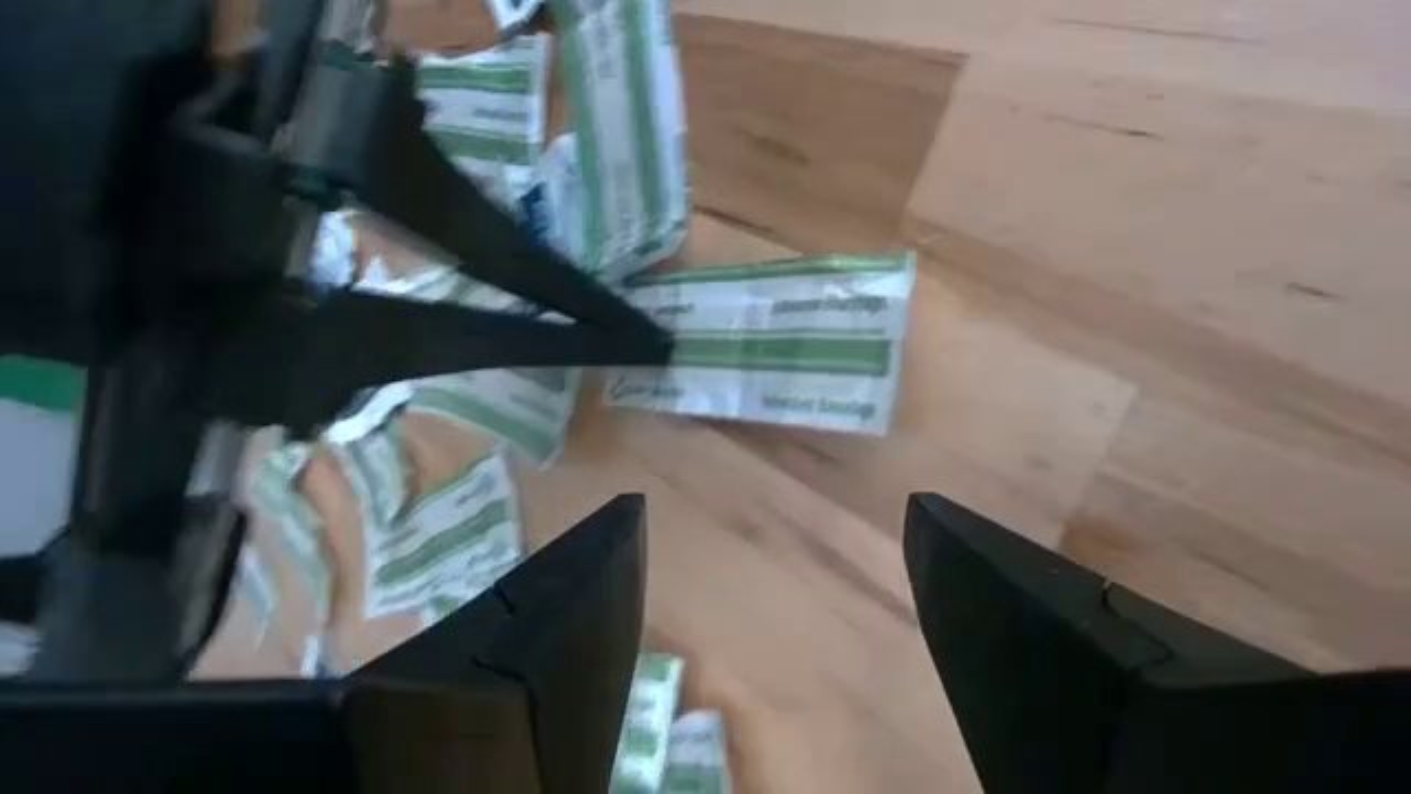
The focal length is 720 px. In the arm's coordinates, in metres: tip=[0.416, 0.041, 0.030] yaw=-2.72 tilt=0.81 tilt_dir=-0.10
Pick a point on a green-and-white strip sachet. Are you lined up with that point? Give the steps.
Green-and-white strip sachet: pixel (785, 327)
Spot straight below the gripper: (903, 496)
Error right in the picture ≈ -0.026 m
Error up in the picture ≈ 0.034 m
Picture right, in the arm's axes = (cos(yaw), sin(yaw)) = (cos(-2.72), sin(-2.72)) = (-0.912, -0.409)
Picture up, in the arm's axes = (-sin(yaw), cos(yaw)) = (0.409, -0.912)
Move = error right * picture right + error up * picture up = -0.026 * (-0.912, -0.409) + 0.034 * (0.409, -0.912) = (0.038, -0.020) m
New position = tip + move = (0.416, 0.041) + (0.038, -0.020) = (0.454, 0.021) m
Distance to move = sqrt(0.038^2 + (-0.020)^2) = 0.043 m
Lined up (within 0.02 m)? 0.043 >= 0.02, so no
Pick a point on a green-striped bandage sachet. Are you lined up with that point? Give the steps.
Green-striped bandage sachet: pixel (620, 69)
Spot straight below the gripper: (903, 496)
Error right in the picture ≈ -0.078 m
Error up in the picture ≈ 0.105 m
Picture right, in the arm's axes = (cos(yaw), sin(yaw)) = (cos(-2.72), sin(-2.72)) = (-0.912, -0.409)
Picture up, in the arm's axes = (-sin(yaw), cos(yaw)) = (0.409, -0.912)
Move = error right * picture right + error up * picture up = -0.078 * (-0.912, -0.409) + 0.105 * (0.409, -0.912) = (0.114, -0.064) m
New position = tip + move = (0.416, 0.041) + (0.114, -0.064) = (0.530, -0.023) m
Distance to move = sqrt(0.114^2 + (-0.064)^2) = 0.131 m
Lined up (within 0.02 m)? 0.131 >= 0.02, so no
